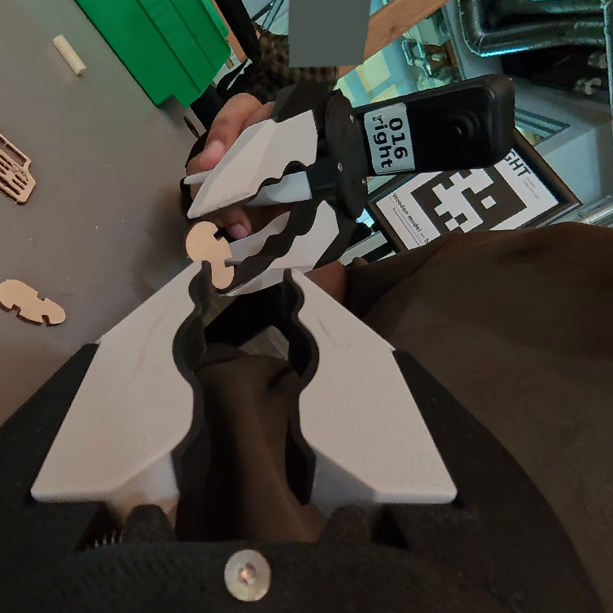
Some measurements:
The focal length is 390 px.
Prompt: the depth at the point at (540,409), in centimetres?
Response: 23.5 centimetres

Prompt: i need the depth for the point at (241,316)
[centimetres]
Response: 40.6 centimetres

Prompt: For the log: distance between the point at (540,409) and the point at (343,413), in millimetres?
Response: 199 millimetres

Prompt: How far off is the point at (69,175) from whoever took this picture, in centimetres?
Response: 21.1 centimetres

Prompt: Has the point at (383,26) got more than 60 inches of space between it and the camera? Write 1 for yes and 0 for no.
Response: 1

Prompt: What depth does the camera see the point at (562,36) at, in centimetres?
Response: 287.5 centimetres

